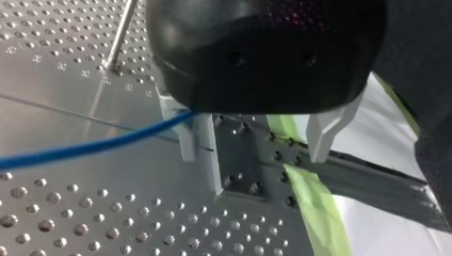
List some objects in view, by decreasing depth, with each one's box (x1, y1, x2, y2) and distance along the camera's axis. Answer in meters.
1. green tape strip: [268, 115, 352, 256]; 0.321 m
2. metal rod: [102, 0, 138, 70]; 0.321 m

